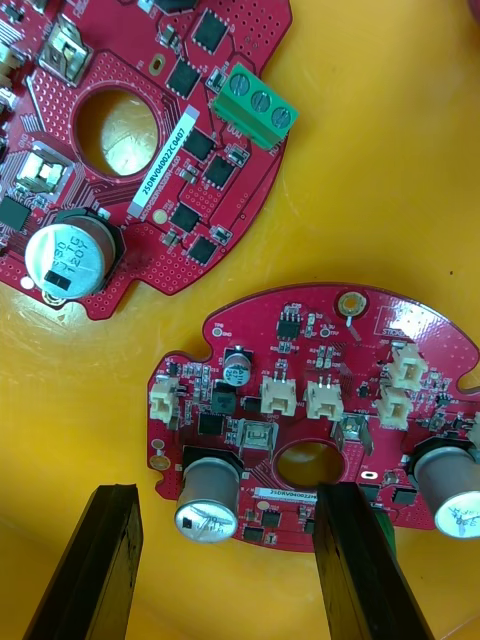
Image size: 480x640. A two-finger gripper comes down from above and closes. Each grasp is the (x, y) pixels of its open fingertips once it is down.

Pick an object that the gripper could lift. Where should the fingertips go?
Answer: [[14, 184], [136, 309]]

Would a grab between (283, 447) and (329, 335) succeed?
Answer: Yes

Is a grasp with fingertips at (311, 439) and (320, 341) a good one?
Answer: Yes

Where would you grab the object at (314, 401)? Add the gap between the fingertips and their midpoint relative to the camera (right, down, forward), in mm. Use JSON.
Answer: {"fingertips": [[294, 437], [306, 344]], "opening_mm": 28, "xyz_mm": [17, 20, 97]}

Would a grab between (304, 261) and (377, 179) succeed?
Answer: No

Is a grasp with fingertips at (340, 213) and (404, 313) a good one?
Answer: No

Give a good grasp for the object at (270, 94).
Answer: [[209, 176], [293, 44]]

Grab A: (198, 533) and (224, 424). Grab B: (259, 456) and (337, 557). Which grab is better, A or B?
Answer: A

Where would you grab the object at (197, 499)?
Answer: [[143, 475], [279, 491]]

